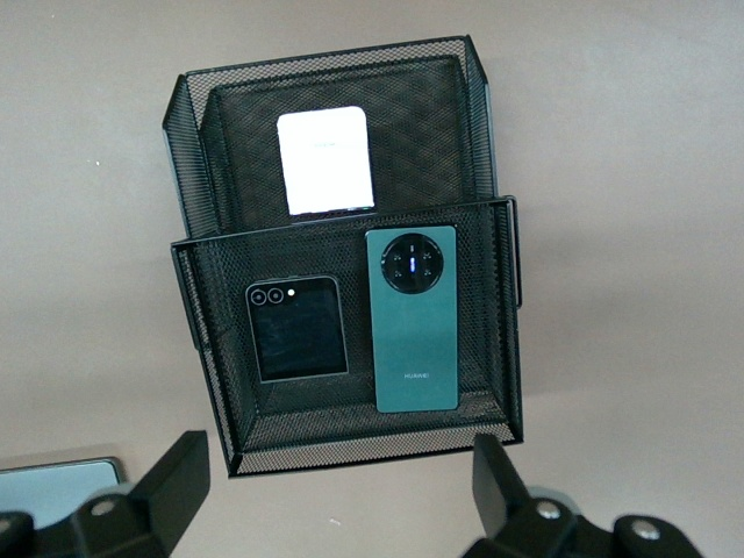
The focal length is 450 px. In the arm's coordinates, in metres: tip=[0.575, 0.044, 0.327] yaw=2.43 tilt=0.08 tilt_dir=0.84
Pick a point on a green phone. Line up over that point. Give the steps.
Green phone: at (410, 320)
Going straight down, the gripper lands at: (359, 301)
Error right in the image: about 0.041 m
Error up in the image: about -0.009 m
Image right, in the arm's axes = (cos(yaw), sin(yaw)) = (cos(2.43), sin(2.43)) = (-0.757, 0.653)
Image up, in the arm's axes = (-sin(yaw), cos(yaw)) = (-0.653, -0.757)
Move = error right * image right + error up * image up = 0.041 * (-0.757, 0.653) + (-0.009) * (-0.653, -0.757) = (-0.025, 0.034) m
New position = tip + move = (0.575, 0.044) + (-0.025, 0.034) = (0.550, 0.078) m
Distance to move = sqrt((-0.025)^2 + 0.034^2) = 0.042 m
Lined up to begin with (within 0.02 m)? 0.042 >= 0.02, so no
